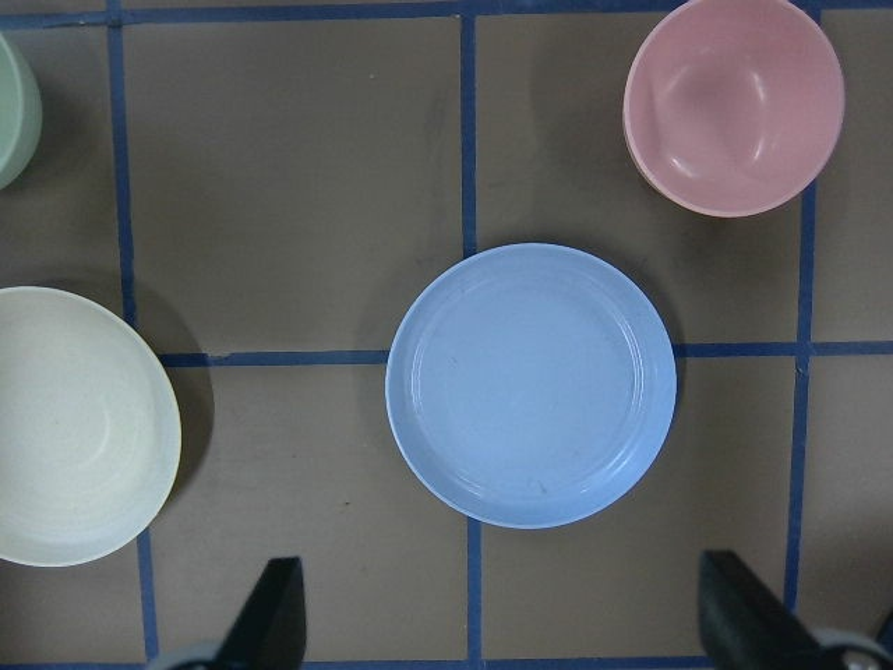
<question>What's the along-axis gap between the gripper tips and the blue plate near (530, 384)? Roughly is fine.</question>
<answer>0.31 m</answer>
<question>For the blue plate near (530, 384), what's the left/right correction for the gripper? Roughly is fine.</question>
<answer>0.05 m right</answer>
